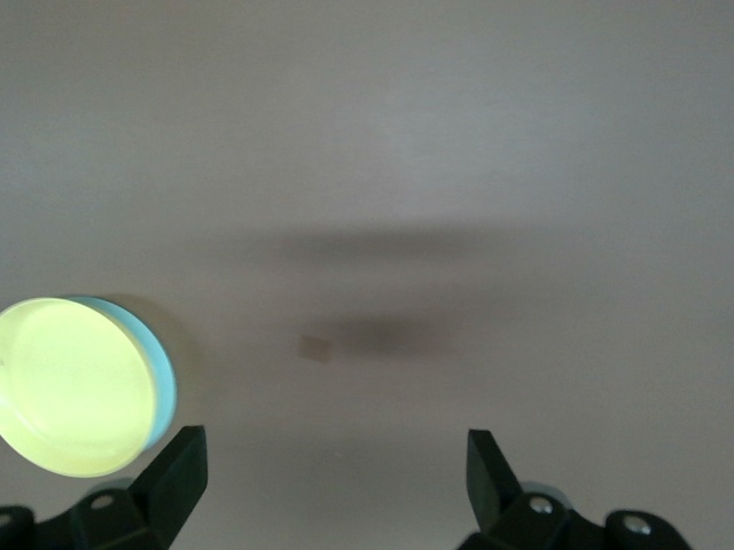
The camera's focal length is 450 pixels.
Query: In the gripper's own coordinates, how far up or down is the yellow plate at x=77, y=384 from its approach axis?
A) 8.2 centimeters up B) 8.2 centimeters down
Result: B
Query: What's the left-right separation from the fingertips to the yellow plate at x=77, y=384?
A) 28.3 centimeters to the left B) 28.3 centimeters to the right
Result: A
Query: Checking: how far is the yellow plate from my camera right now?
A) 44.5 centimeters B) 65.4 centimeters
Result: A
